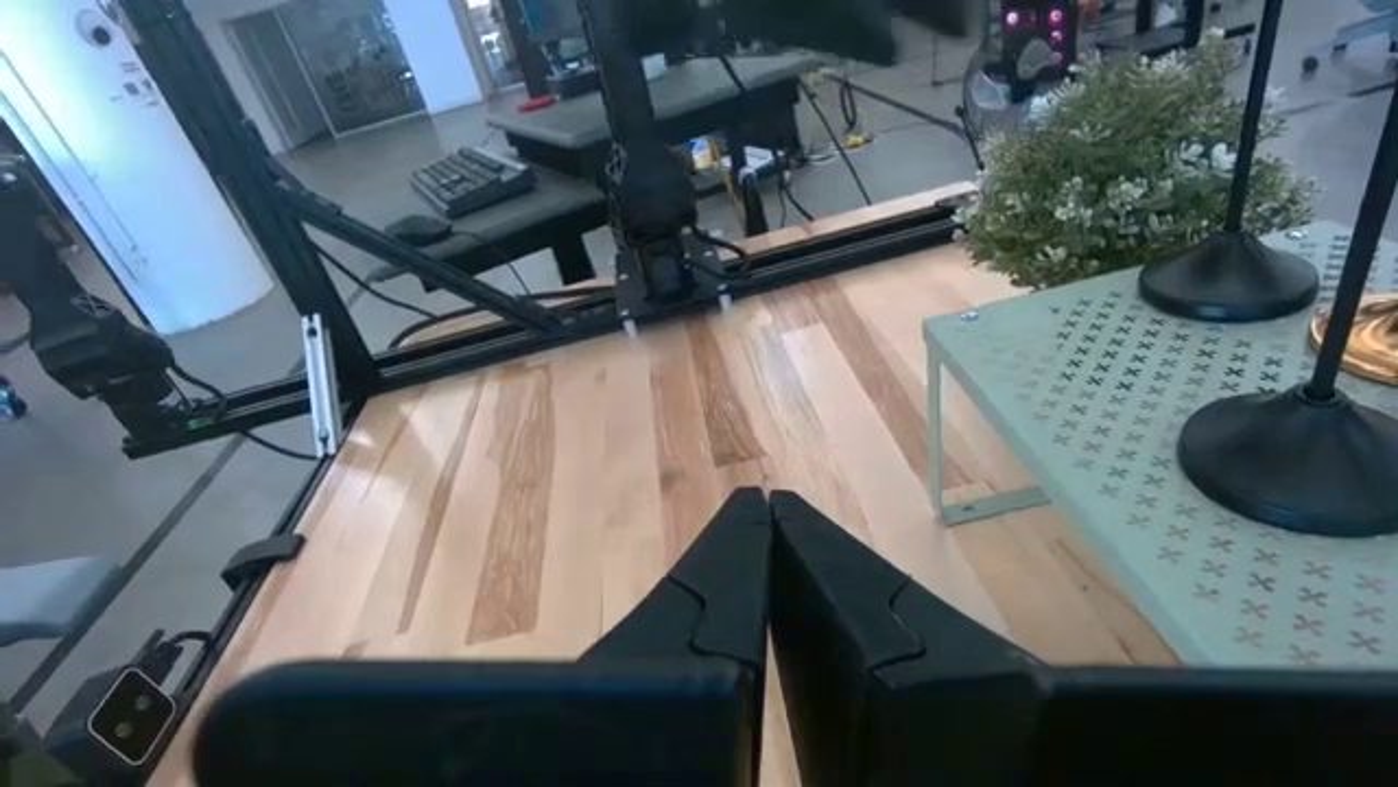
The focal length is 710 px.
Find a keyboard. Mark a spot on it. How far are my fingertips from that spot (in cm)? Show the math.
Where the fingertips would meet: pixel (768, 518), depth ≈ 10.9 cm
Keyboard: pixel (468, 182), depth ≈ 110.0 cm
Ahead = object depth - fingertip depth = 110.0 - 10.9 = 99.1 cm
Right of the fingertips ≈ -37.1 cm
Down from the fingertips ≈ -35.4 cm
Straight-line distance = √(ahead² + right² + down²) = √(99.1² + (-37.1)² + (-35.4)²) = 111.6 cm
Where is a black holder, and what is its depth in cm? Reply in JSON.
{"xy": [1230, 283], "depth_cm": 30.8}
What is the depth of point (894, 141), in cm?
369.3
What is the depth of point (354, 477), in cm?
63.1
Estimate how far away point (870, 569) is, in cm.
7.7
